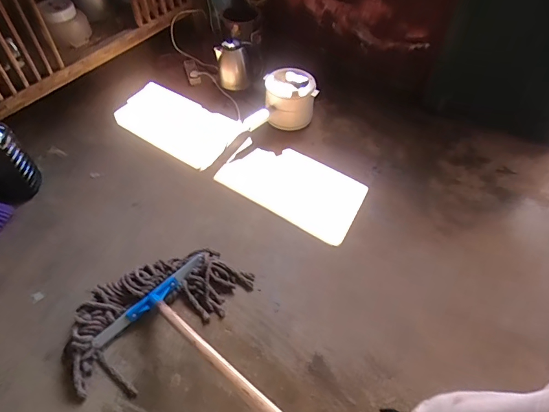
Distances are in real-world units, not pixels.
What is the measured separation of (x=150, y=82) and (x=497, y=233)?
1.65m

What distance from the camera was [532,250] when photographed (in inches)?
50.73

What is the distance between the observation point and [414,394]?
3.346 feet

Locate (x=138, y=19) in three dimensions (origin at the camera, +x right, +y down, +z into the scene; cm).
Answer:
(-65.6, -90.1, 187.3)

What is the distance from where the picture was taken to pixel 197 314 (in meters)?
1.15

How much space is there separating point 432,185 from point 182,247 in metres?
0.96

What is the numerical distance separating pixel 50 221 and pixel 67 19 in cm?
95.7

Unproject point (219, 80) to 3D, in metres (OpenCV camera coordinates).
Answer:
(-0.275, -0.625, 1.920)

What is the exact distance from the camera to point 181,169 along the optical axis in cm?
151.3

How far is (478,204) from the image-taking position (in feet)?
4.62

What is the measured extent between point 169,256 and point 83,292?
0.28 metres

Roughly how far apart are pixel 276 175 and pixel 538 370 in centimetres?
109.8

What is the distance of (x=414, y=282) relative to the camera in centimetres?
124.3

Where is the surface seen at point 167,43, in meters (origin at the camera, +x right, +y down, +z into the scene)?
(-0.553, -0.837, 1.997)

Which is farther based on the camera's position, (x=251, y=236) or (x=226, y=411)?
(x=251, y=236)

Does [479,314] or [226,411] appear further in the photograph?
[479,314]

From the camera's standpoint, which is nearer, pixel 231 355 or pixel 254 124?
pixel 231 355

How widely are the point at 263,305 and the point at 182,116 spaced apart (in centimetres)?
112.5

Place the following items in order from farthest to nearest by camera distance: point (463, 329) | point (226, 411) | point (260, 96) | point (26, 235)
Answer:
point (260, 96)
point (26, 235)
point (463, 329)
point (226, 411)

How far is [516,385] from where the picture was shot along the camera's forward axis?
1057 mm

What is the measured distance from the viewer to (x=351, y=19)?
6.565 feet

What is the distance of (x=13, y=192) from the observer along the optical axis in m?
1.41

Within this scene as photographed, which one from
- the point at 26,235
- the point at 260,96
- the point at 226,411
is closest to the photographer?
the point at 226,411
